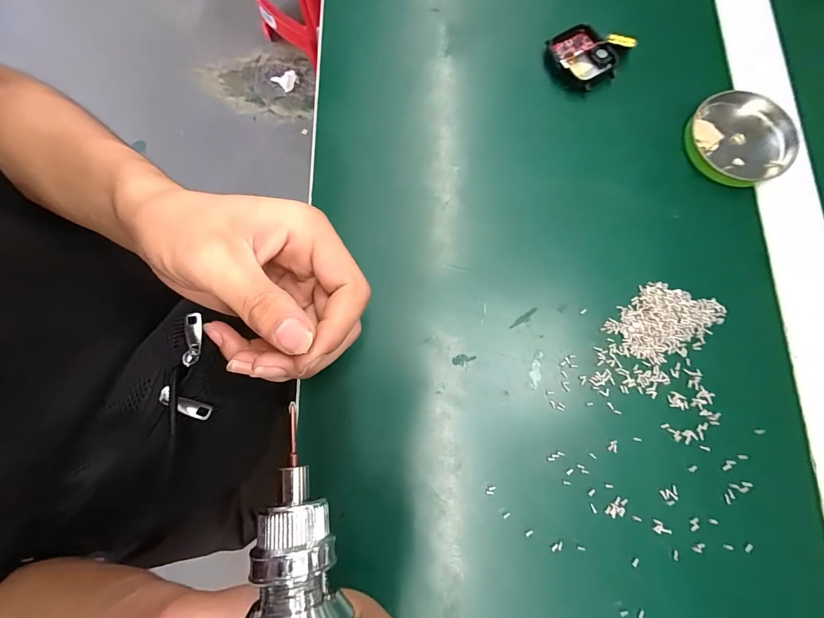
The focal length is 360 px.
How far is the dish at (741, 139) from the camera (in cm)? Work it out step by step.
Edges: (683, 138), (799, 138)
Real size ≈ 7.7 cm
Apparent size = 799 − 683 = 116 px
Depth = focal length × real size ÷ apparent size = 360 × 7.7 ÷ 116 = 23.9 cm
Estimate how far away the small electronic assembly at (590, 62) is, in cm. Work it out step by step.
Edges: (545, 44), (637, 43)
Real size ≈ 6.5 cm
Apparent size = √((637 − 545)² + (44 − 43)²) = 92 px
Depth = focal length × real size ÷ apparent size = 360 × 6.5 ÷ 92 = 25.4 cm
